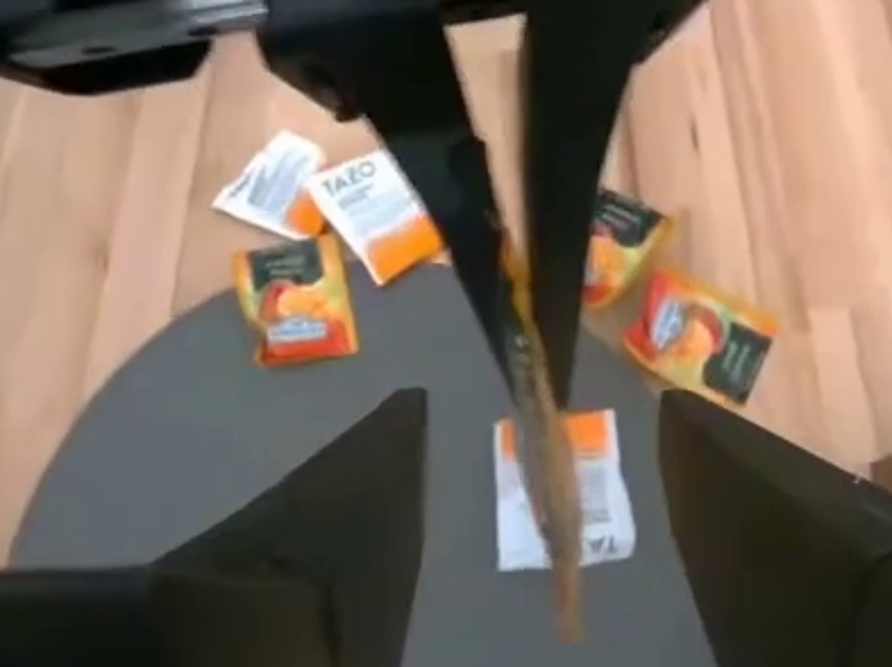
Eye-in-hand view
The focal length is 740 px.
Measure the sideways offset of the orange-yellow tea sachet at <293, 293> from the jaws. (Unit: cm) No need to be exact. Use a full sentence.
To be in line with the orange-yellow tea sachet at <293, 293>, the fingertips should slide 12 centimeters to the left.
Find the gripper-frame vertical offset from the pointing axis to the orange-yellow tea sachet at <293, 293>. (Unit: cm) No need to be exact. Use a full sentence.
The TCP, moving up or down in the tool frame to center on the orange-yellow tea sachet at <293, 293>, needs to go 9 centimeters down.
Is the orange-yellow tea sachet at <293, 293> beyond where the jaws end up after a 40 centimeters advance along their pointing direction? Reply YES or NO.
NO.
